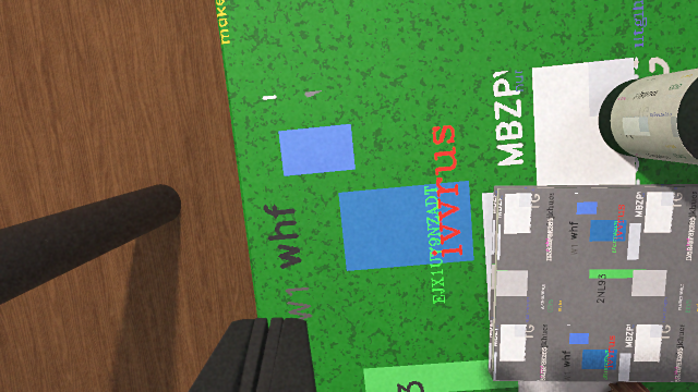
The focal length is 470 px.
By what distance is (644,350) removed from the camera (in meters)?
0.292

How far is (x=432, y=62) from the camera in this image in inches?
11.20

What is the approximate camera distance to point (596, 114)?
0.935 ft

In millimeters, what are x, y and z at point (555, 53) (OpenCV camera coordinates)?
(123, -84, 281)

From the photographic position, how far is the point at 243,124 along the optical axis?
295mm

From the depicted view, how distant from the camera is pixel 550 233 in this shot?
11.16 inches

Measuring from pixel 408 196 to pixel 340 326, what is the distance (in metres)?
0.097

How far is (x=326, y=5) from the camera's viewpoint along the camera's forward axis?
0.282 m

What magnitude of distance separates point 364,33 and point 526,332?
20.8cm

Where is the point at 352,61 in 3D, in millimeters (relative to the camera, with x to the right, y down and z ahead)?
(2, -81, 286)

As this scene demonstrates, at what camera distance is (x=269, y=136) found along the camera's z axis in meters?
0.295

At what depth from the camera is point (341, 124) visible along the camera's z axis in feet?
0.960

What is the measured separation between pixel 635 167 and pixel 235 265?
0.934 m

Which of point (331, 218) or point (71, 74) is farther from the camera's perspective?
point (71, 74)

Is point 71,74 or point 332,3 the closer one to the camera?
point 332,3

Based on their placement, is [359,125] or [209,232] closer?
[359,125]

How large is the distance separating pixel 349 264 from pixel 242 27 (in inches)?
6.33
